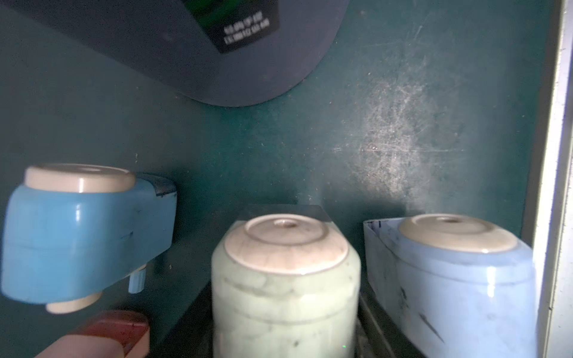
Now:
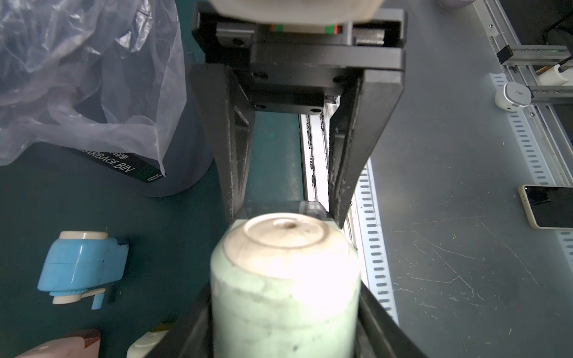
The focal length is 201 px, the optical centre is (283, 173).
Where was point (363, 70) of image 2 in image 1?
out of view
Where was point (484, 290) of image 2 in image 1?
out of view
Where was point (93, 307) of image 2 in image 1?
[131, 290]
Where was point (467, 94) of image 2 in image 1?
out of view
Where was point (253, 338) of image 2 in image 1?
moved
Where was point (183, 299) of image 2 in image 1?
hidden
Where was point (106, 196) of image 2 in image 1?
[129, 97]
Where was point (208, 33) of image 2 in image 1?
moved
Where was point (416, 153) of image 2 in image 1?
out of view
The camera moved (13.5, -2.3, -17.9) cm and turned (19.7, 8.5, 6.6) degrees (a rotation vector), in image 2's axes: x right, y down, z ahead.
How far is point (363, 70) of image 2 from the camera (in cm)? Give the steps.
In image 1: out of view, so can't triangulate
Estimated depth ≈ 9.0 cm
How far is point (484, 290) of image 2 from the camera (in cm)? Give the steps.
In image 1: out of view, so can't triangulate
Estimated depth ≈ 33.4 cm
